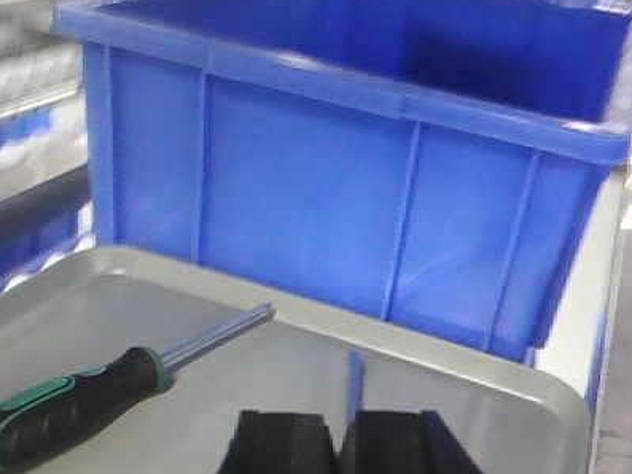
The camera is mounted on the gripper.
<question>Could you tell me how far apart the point at x=358, y=42 and the point at x=164, y=43 really are?</question>
<answer>0.450m</answer>
<question>What is the depth value of the point at x=201, y=56?</question>
<answer>0.447m</answer>
<question>Could you work out the distance between the point at x=201, y=56 and the point at x=478, y=293?</question>
<answer>0.207m</answer>
<question>What is the distance between the camera and the point at x=344, y=64?</question>
<answer>0.887m</answer>
<question>The point at x=358, y=42 is how far from the camera?</question>
<answer>0.872m</answer>
<question>If I'm looking through this camera, how far away is the point at x=51, y=441?</question>
<answer>0.366m</answer>
<question>Depth to the point at x=478, y=293, please.</question>
<answer>0.451m</answer>
<question>Which one's further back, the point at x=489, y=46 or the point at x=164, y=43?</question>
<answer>the point at x=489, y=46</answer>
